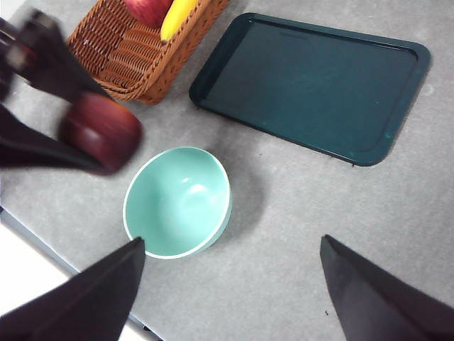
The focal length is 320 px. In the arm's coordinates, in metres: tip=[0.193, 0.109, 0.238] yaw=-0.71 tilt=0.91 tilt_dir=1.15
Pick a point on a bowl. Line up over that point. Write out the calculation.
Bowl: pixel (178, 201)
Where the gripper would land: (308, 302)
Error right in the image ≈ -0.137 m
Error up in the image ≈ 0.110 m
Image right, in the arm's axes = (cos(yaw), sin(yaw)) = (cos(-0.71), sin(-0.71)) = (0.758, -0.652)
Image up, in the arm's axes = (-sin(yaw), cos(yaw)) = (0.652, 0.758)
Move = error right × image right + error up × image up = -0.137 × (0.758, -0.652) + 0.110 × (0.652, 0.758) = (-0.032, 0.173) m
Goal = tip + move = (0.193, 0.109) + (-0.032, 0.173) = (0.161, 0.282) m
Distance to move = √((-0.032)² + 0.173²) = 0.176 m
Lined up to begin with (within 0.02 m)? 0.176 ≥ 0.02, so no
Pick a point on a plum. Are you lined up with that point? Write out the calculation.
Plum: pixel (103, 135)
Where the gripper would land: (308, 302)
Error right in the image ≈ -0.095 m
Error up in the image ≈ 0.083 m
Image right, in the arm's axes = (cos(yaw), sin(yaw)) = (cos(-0.71), sin(-0.71)) = (0.758, -0.652)
Image up, in the arm's axes = (-sin(yaw), cos(yaw)) = (0.652, 0.758)
Move = error right × image right + error up × image up = -0.095 × (0.758, -0.652) + 0.083 × (0.652, 0.758) = (-0.018, 0.125) m
Goal = tip + move = (0.193, 0.109) + (-0.018, 0.125) = (0.175, 0.234) m
Distance to move = √((-0.018)² + 0.125²) = 0.126 m
Lined up (within 0.02 m)? 0.126 ≥ 0.02, so no
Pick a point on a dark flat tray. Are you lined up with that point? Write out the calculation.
Dark flat tray: pixel (313, 86)
Where the gripper would land: (308, 302)
Error right in the image ≈ 0.033 m
Error up in the image ≈ 0.243 m
Image right, in the arm's axes = (cos(yaw), sin(yaw)) = (cos(-0.71), sin(-0.71)) = (0.758, -0.652)
Image up, in the arm's axes = (-sin(yaw), cos(yaw)) = (0.652, 0.758)
Move = error right × image right + error up × image up = 0.033 × (0.758, -0.652) + 0.243 × (0.652, 0.758) = (0.183, 0.163) m
Goal = tip + move = (0.193, 0.109) + (0.183, 0.163) = (0.376, 0.272) m
Distance to move = √(0.183² + 0.163²) = 0.245 m
Lined up (within 0.02 m)? 0.245 ≥ 0.02, so no
